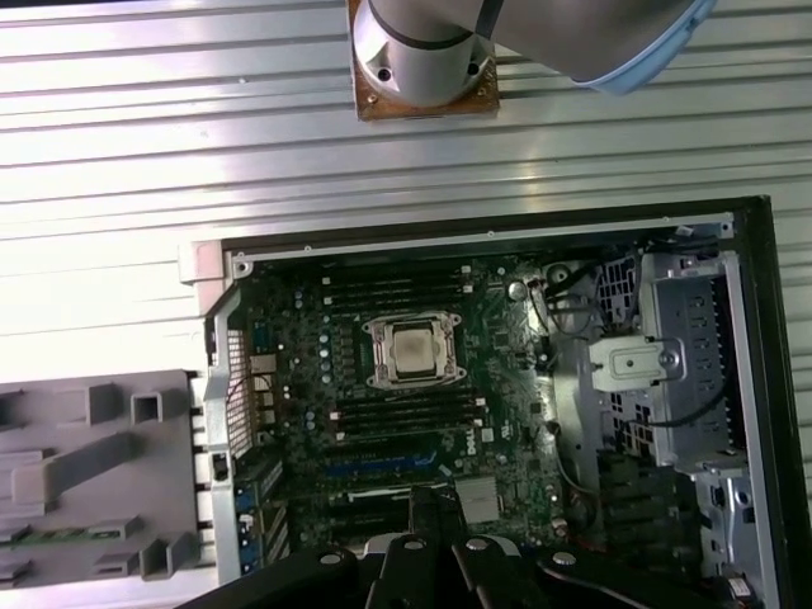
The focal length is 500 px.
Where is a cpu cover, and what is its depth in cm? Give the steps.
Pixel: (377, 368)
Endpoints: (373, 354), (453, 346)
Apparent span = √((453 - 373)² + (354 - 346)²) = 80 px
Physical span ≈ 8.3 cm
Distance from the camera = focal length · physical span / apparent span = 500 · 8.3 / 80 = 51.9 cm
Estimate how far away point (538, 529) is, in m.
0.522
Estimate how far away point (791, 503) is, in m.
0.381
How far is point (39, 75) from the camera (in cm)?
54.7
